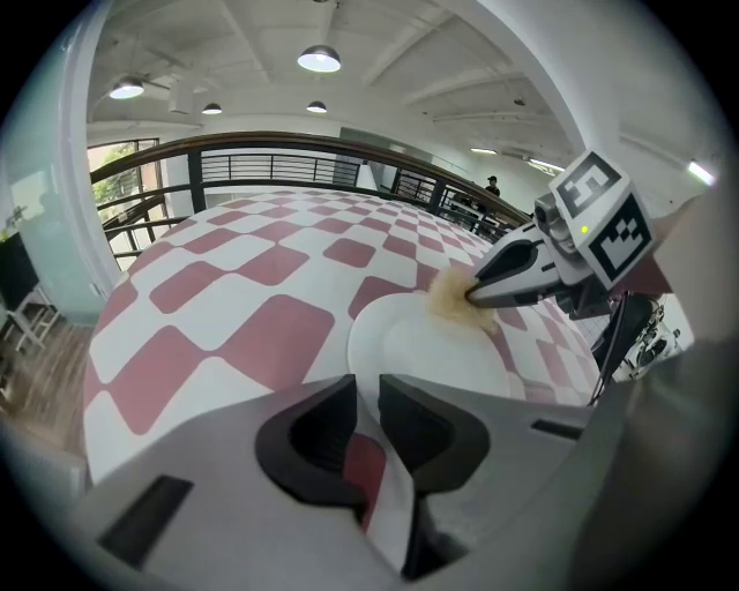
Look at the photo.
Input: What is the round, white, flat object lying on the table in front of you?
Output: It is a white plate.
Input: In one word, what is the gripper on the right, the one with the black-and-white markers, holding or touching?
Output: Scrubber
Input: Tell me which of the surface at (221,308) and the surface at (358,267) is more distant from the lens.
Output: The surface at (358,267) is deeper.
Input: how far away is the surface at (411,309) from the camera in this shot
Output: 18.3 centimetres or so.
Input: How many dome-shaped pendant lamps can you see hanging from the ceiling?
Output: There are four dome-shaped pendant lamps.
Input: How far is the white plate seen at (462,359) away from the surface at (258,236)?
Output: Estimated: 32.5 centimetres.
